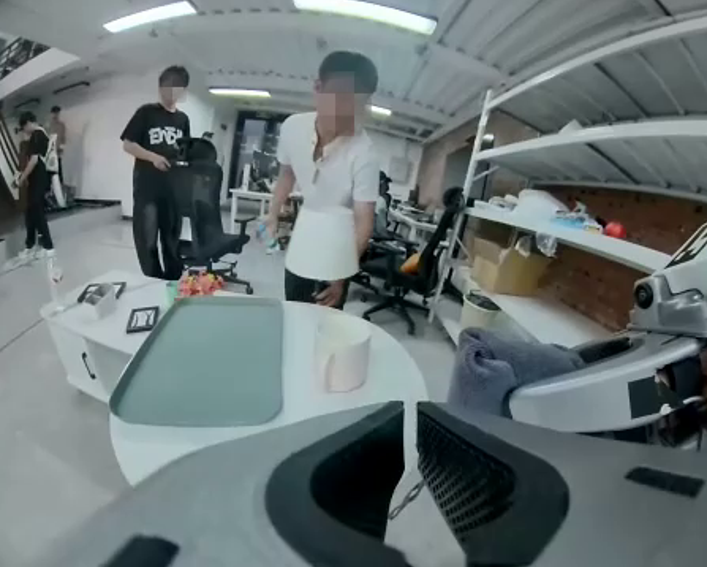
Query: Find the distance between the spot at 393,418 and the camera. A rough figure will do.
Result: 9cm
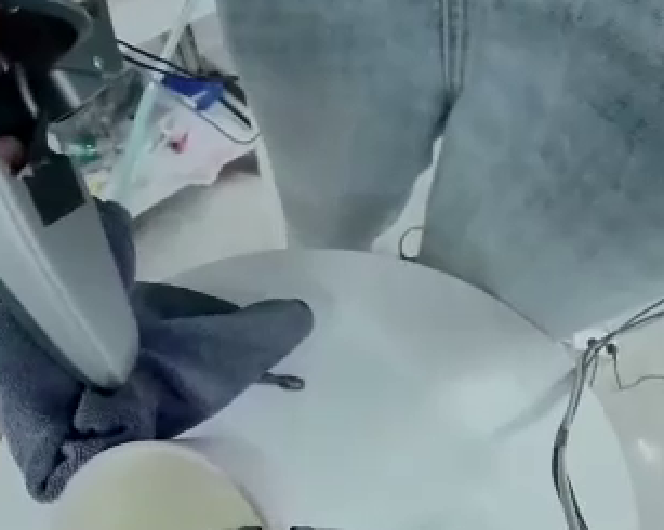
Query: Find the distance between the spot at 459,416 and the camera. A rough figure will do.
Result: 17cm
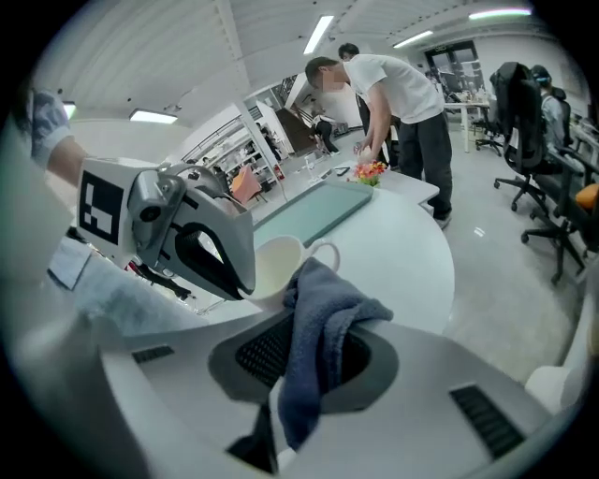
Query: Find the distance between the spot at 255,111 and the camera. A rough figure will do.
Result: 396cm
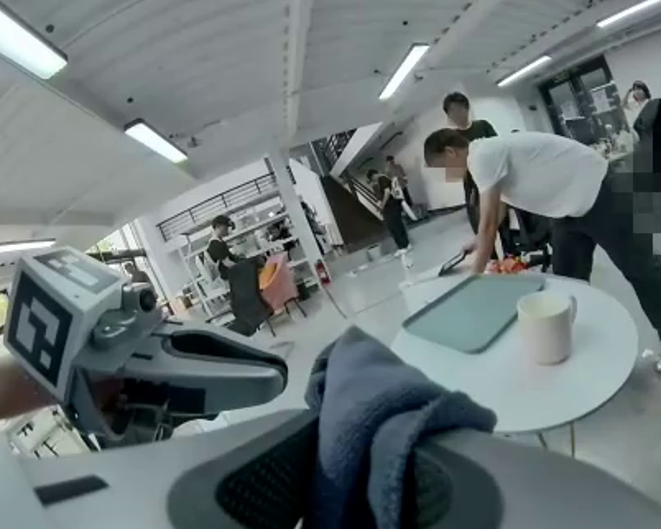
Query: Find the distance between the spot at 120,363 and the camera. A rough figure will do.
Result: 10cm
